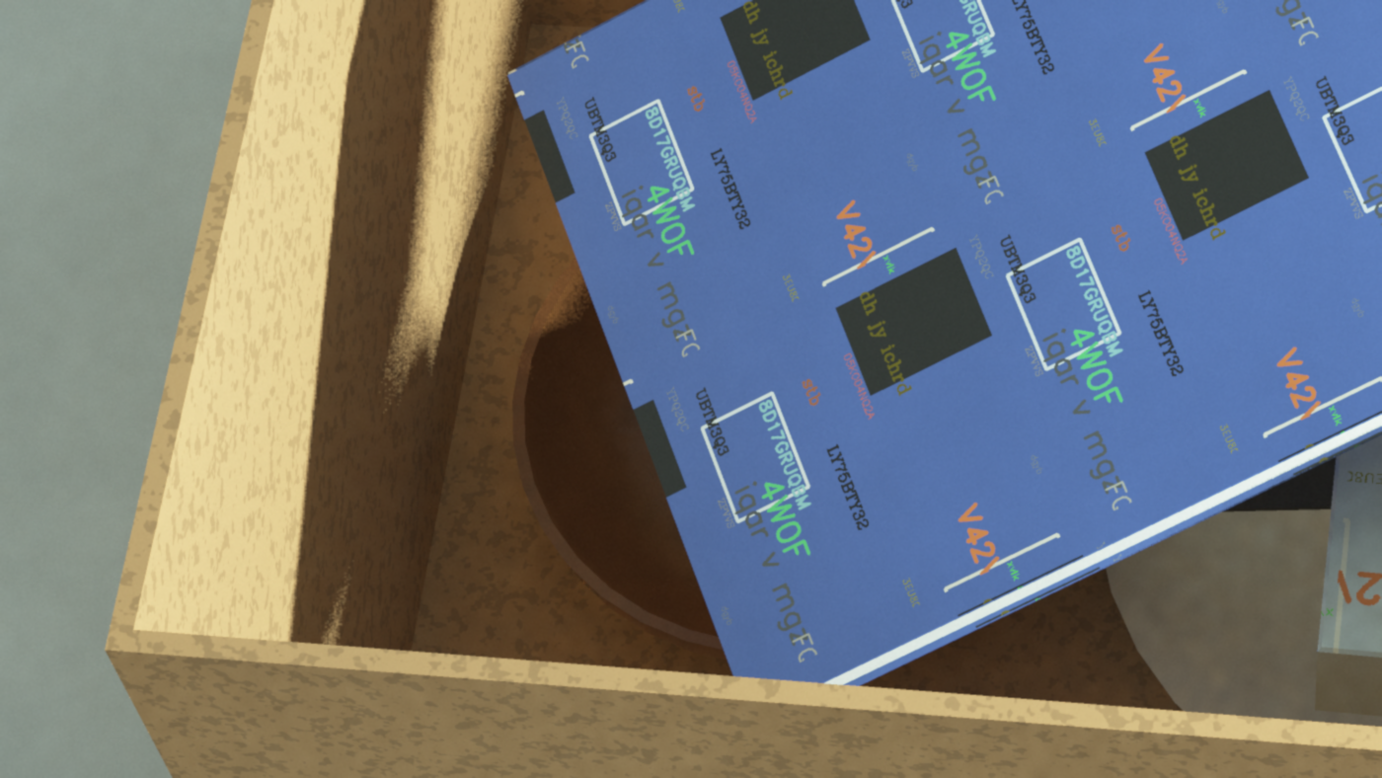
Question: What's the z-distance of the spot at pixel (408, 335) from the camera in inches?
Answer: 45.4

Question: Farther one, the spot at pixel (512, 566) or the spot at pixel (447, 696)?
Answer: spot at pixel (512, 566)

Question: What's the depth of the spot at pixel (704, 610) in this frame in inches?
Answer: 45.7

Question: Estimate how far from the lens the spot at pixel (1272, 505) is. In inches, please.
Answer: 42.2

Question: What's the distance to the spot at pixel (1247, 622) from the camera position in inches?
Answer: 44.8

